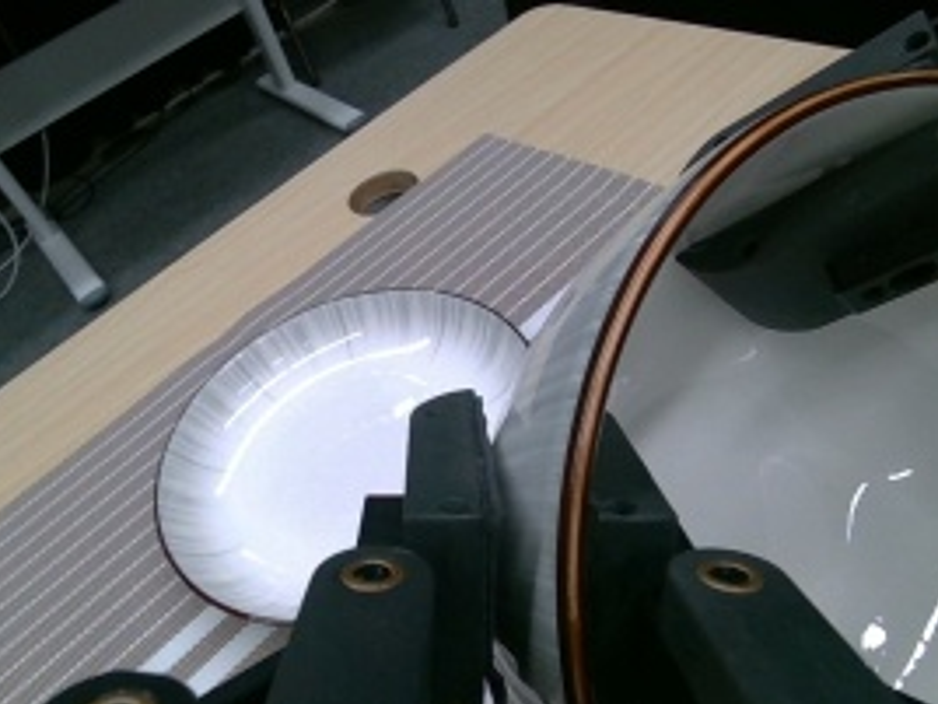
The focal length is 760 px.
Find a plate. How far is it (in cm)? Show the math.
Location: (295, 425)
Endpoints: (178, 565), (465, 298)
Apparent span = √((465 - 178)² + (565 - 298)²) = 392 px
Actual span ≈ 17.9 cm
Distance from the camera = focal length · actual span / apparent span = 760 · 17.9 / 392 = 34.7 cm
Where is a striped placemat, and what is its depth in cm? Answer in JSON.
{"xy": [57, 604], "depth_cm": 35.8}
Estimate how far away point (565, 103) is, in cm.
52.2
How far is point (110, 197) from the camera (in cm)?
201.3
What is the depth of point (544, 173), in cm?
47.4
